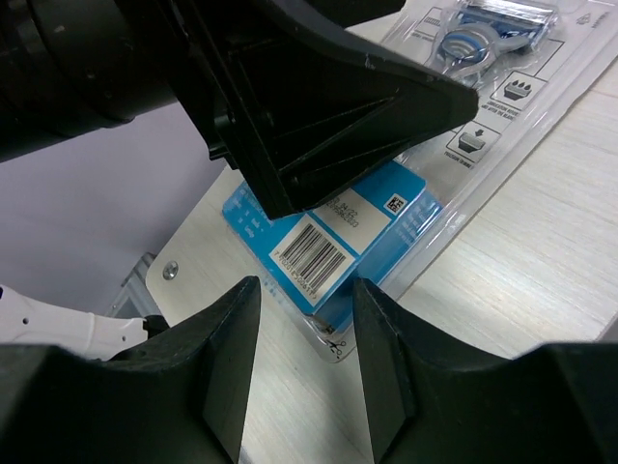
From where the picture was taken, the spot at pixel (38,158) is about 24 inches away.
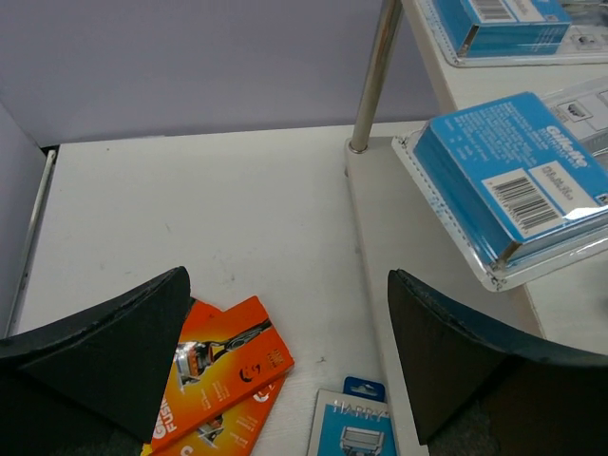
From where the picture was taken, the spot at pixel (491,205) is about 7 inches away.
